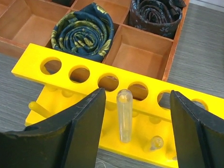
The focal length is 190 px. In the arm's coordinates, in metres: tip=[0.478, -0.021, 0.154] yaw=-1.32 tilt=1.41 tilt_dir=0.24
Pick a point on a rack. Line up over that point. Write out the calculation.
Rack: pixel (212, 106)
Spot straight below the gripper: (133, 110)
Gap right in the image ~ 0.081 m
Gap up in the image ~ 0.007 m
Image right, in the arm's axes = (cos(yaw), sin(yaw)) = (cos(-1.32), sin(-1.32)) = (0.248, -0.969)
Image up, in the arm's axes = (-sin(yaw), cos(yaw)) = (0.969, 0.248)
Move = gap right * image right + gap up * image up = 0.081 * (0.248, -0.969) + 0.007 * (0.969, 0.248) = (0.027, -0.077) m
New position = tip + move = (0.478, -0.021) + (0.027, -0.077) = (0.505, -0.098) m
Distance to move = sqrt(0.027**2 + (-0.077)**2) = 0.082 m
Already lined up (within 0.02 m)? 0.082 >= 0.02, so no
